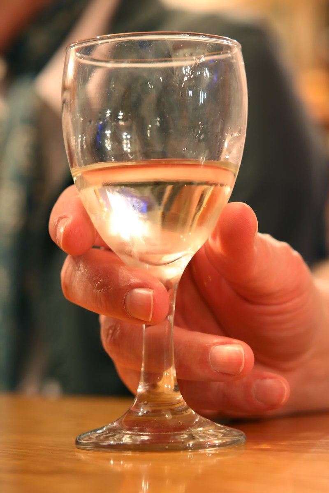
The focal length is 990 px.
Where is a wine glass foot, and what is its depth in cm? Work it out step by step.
Position in the image: (161, 436)
Edges: (75, 441), (244, 435)
Size in the image = sqrt((244 - 75)**2 + (441 - 435)**2) = 169 px
True size ~ 5.8 cm
Depth = focal length * true size / size in the image = 990 * 5.8 / 169 = 34.0 cm
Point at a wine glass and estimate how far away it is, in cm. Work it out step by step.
Position in the image: (154, 189)
Edges: (151, 32), (160, 449)
Size in the image = sqrt((160 - 151)**2 + (449 - 32)**2) = 417 px
True size ~ 14.4 cm
Depth = focal length * true size / size in the image = 990 * 14.4 / 417 = 34.2 cm
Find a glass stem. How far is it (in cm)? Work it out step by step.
Position in the image: (160, 362)
Edges: (158, 411), (166, 286)
Size in the image = sqrt((166 - 158)**2 + (411 - 286)**2) = 125 px
True size ~ 4.5 cm
Depth = focal length * true size / size in the image = 990 * 4.5 / 125 = 35.6 cm
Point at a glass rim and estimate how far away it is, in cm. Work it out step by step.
Position in the image: (154, 37)
Edges: (67, 46), (235, 40)
Size in the image = sqrt((235 - 67)**2 + (46 - 40)**2) = 168 px
True size ~ 5.9 cm
Depth = focal length * true size / size in the image = 990 * 5.9 / 168 = 34.8 cm
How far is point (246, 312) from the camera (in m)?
0.420
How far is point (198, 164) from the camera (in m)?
0.334
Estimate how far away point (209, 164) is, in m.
0.337
